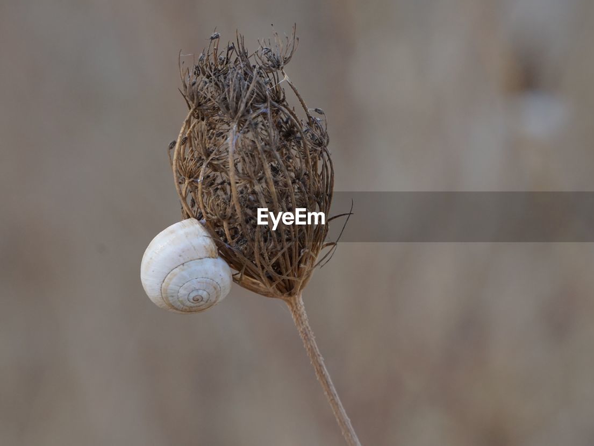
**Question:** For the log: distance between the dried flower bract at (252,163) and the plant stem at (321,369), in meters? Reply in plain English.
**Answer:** Going straight from the dried flower bract at (252,163) to the plant stem at (321,369) covers 0.040 meters.

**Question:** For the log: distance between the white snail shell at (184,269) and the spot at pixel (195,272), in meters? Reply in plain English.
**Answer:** Going straight from the white snail shell at (184,269) to the spot at pixel (195,272) covers 0.002 meters.

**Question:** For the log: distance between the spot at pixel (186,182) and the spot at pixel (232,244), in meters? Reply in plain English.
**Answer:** Going straight from the spot at pixel (186,182) to the spot at pixel (232,244) covers 0.013 meters.

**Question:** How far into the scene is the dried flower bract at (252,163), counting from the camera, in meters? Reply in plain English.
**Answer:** From where the picture was taken, the dried flower bract at (252,163) is about 0.107 meters away.

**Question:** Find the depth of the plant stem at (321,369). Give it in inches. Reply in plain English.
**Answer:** The distance from the camera to the plant stem at (321,369) is 4.8 inches.

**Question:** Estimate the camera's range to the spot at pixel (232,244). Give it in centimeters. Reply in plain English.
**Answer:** In this image, the depth of the spot at pixel (232,244) is roughly 11.3 centimeters.

